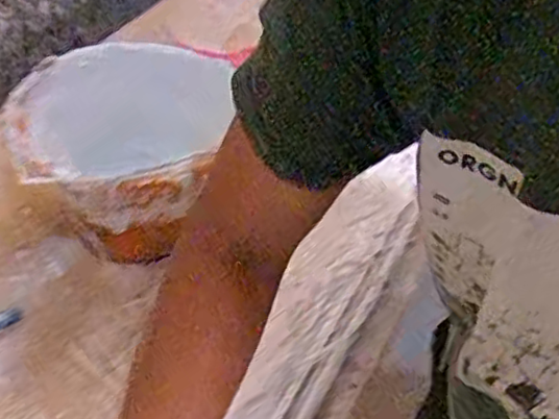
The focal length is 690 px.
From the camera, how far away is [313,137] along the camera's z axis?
389mm

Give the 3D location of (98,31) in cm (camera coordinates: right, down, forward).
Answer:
(-47.0, -46.3, 175.4)

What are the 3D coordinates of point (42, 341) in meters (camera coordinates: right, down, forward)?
(-0.239, 0.134, 0.676)

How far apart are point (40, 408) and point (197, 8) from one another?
73.6cm

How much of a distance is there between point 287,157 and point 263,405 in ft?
0.94

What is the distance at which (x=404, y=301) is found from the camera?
30.53 inches

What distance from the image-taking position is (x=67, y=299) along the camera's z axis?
719 millimetres

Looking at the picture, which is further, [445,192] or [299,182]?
[299,182]

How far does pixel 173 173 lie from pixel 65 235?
226mm

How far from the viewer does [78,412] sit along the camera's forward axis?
625mm

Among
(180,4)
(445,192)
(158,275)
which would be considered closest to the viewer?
(445,192)

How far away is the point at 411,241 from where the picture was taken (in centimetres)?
77.9

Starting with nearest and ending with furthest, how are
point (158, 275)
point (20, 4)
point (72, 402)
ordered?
point (72, 402)
point (158, 275)
point (20, 4)

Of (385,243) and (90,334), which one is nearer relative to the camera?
(90,334)

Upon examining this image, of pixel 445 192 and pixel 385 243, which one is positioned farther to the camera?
pixel 385 243

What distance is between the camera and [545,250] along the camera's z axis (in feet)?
1.01

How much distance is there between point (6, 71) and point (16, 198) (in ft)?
2.88

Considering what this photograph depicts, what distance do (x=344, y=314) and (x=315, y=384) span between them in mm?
85

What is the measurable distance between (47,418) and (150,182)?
23.7 cm

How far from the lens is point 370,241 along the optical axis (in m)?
0.75

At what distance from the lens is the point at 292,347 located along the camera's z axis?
0.64 metres

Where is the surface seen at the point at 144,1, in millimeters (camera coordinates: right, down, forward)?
(-363, -560, 1827)

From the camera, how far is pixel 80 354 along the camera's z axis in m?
0.67
